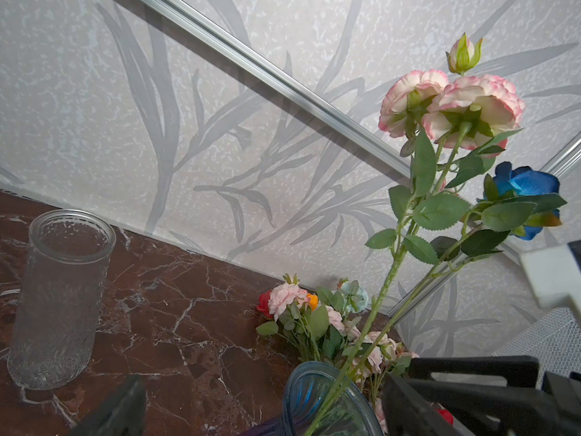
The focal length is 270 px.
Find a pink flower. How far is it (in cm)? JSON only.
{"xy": [286, 293], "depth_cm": 52.7}
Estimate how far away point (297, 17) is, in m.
0.444
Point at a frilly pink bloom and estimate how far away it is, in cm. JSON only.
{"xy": [424, 82], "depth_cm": 28.6}
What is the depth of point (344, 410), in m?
0.253
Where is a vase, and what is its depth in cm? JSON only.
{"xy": [71, 243], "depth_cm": 26.1}
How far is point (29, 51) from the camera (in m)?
0.420
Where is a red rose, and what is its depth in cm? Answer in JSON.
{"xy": [262, 307], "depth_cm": 58.0}
